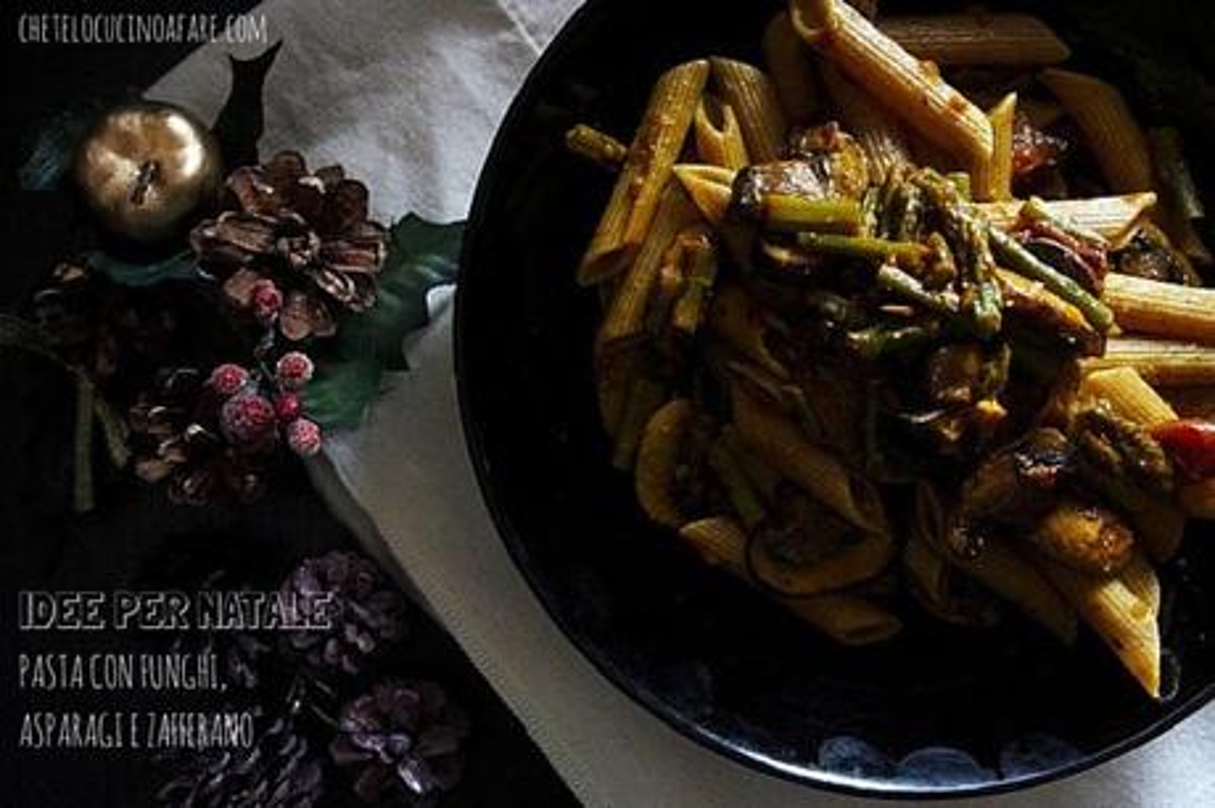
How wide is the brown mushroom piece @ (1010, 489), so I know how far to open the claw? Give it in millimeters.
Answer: 17
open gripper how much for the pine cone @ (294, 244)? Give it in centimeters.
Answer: 4.1
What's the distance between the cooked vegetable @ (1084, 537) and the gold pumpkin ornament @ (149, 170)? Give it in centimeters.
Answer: 22.4
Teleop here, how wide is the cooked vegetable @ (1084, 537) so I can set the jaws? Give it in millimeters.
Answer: 14
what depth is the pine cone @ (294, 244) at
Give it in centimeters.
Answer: 67.1
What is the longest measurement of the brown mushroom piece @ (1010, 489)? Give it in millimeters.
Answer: 34
